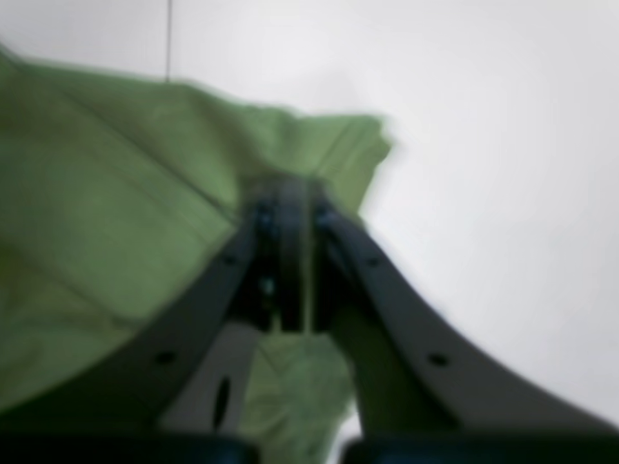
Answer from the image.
Quick one: depth of the t-shirt located at <48, 212>? 15.6 centimeters
The spot at pixel <427, 167> and the spot at pixel <198, 100>: which of them is farther from the lens? the spot at pixel <427, 167>
From the camera, how far is the spot at pixel <54, 178>? 15.4 centimeters
Depth estimate for the spot at pixel <472, 127>, please. 19.1 centimeters
From where this photo was taken, how far away is the spot at pixel <596, 36>? 18.8 centimeters
Find the real distance, not the image one, between the t-shirt located at <48, 212> and the spot at pixel <596, 36>. 28.8 centimeters
What's the distance from my viewpoint to the spot at pixel <283, 80>? 17.3 centimeters
